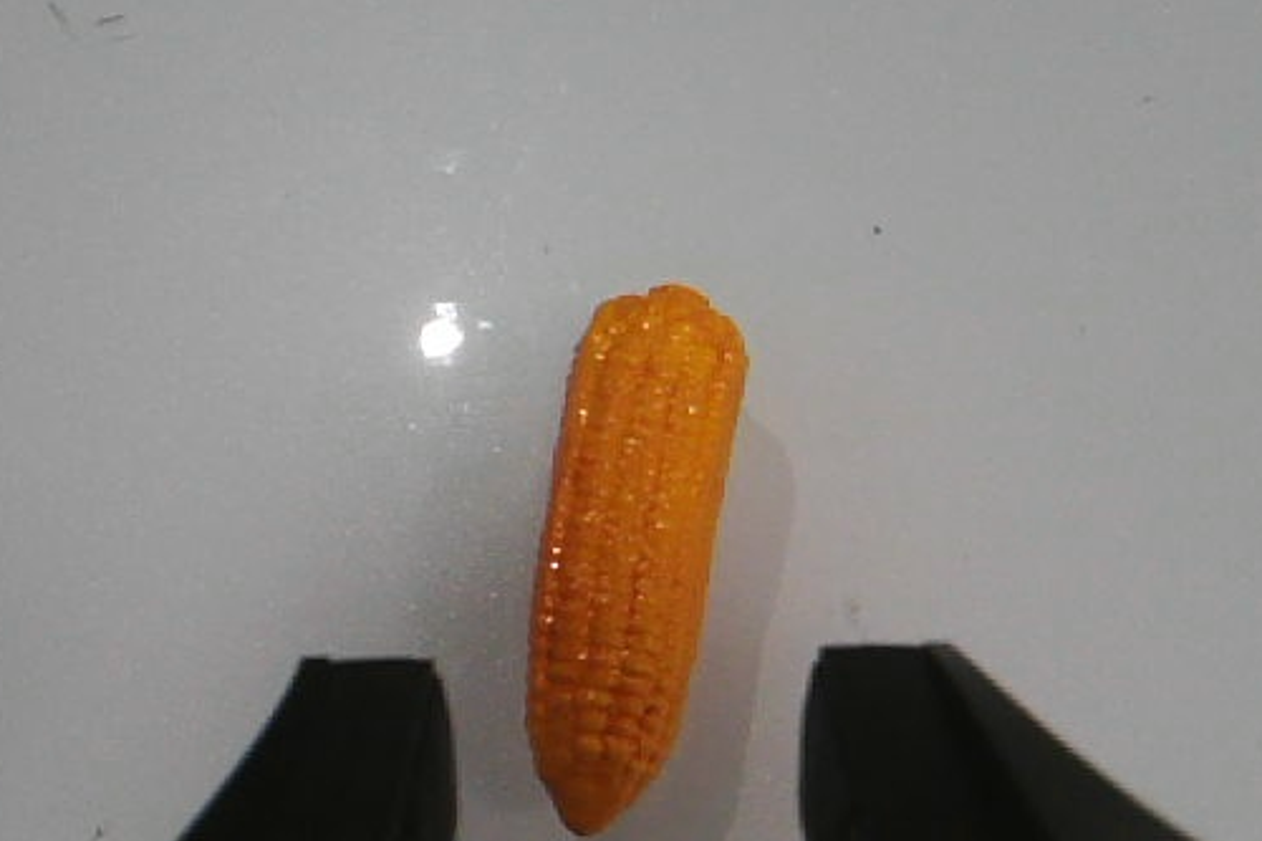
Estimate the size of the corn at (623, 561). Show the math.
True size ~ 13.7 cm
Edge pixels: (577, 831), (672, 286)
Apparent size = sqrt((672 - 577)**2 + (831 - 286)**2) = 553 px
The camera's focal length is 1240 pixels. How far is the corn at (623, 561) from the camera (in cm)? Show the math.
Depth = focal length * true size / apparent size = 1240 * 13.7 / 553 = 30.7 cm
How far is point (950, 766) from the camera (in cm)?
9.7
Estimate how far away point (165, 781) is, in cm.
32.0
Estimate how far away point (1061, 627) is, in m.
0.315
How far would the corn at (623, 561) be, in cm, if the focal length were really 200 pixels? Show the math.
Depth = focal length * true size / apparent size = 200 * 13.7 / 553 = 5.0 cm
